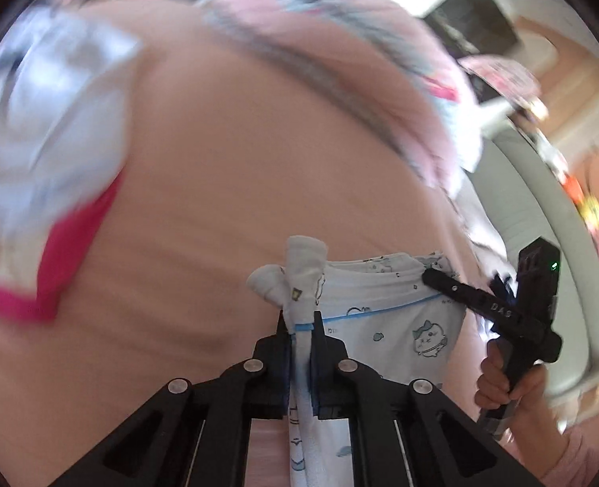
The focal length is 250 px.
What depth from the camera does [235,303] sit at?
158 millimetres

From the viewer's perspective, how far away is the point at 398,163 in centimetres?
56.0

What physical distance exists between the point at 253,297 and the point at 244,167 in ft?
0.42

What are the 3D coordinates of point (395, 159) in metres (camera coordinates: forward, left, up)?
(0.561, -0.240, 0.212)

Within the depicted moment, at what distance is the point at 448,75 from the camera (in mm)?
450

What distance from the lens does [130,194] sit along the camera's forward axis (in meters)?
0.15

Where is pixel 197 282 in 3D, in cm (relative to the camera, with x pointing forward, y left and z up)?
(14.9, 6.6, -2.5)

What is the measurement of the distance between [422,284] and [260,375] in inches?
6.77

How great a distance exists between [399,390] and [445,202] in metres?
0.78

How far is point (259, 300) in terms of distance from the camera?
16.9 cm

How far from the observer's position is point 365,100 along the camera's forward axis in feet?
1.78

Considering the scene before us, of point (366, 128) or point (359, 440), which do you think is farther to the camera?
point (366, 128)

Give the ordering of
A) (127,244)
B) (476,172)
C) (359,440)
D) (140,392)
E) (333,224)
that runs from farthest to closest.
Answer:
(476,172)
(333,224)
(127,244)
(140,392)
(359,440)

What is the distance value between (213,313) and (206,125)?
19.4 centimetres

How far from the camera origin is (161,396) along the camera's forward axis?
0.178 feet

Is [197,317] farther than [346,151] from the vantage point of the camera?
No

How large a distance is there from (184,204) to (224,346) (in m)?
0.11

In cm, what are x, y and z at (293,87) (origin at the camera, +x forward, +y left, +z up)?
(42.7, 1.2, 31.6)

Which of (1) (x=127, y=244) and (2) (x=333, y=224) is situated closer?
(1) (x=127, y=244)

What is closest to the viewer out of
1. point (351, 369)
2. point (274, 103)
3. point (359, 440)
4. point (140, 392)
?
point (359, 440)

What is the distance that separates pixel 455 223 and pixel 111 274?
0.81 m

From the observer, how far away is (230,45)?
40.2 cm

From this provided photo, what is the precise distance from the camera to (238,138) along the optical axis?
24.7cm
